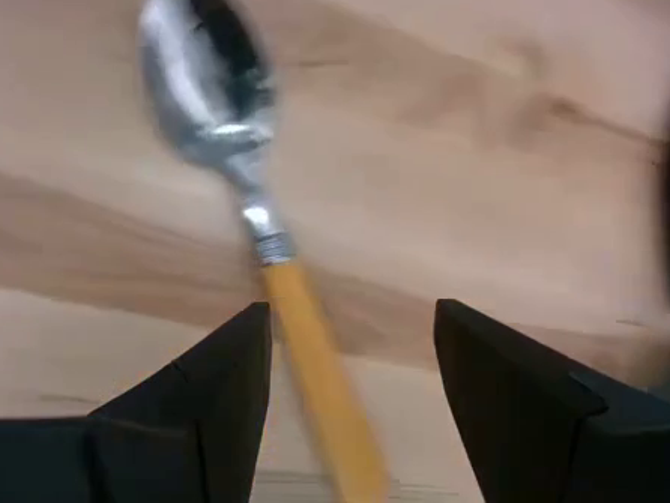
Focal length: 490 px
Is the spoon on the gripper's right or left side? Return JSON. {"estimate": "left"}
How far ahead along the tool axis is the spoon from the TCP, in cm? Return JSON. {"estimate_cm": 6.5}
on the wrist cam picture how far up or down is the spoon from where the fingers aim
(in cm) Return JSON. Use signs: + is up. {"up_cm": 4.9}
